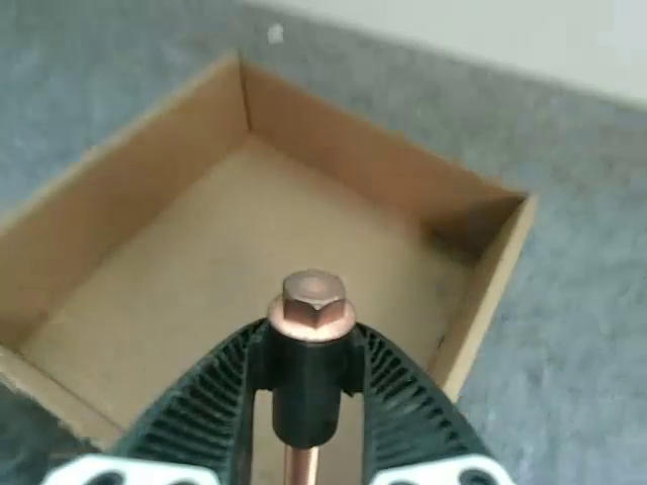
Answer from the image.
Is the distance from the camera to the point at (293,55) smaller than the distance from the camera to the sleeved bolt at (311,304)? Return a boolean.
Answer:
False
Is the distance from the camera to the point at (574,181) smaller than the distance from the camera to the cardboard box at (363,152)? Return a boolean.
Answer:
False
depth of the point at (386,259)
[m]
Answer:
Roughly 0.229 m
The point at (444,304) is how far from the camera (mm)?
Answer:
Roughly 217 mm
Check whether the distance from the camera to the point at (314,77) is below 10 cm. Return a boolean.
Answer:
False
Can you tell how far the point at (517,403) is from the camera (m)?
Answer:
Roughly 0.195 m
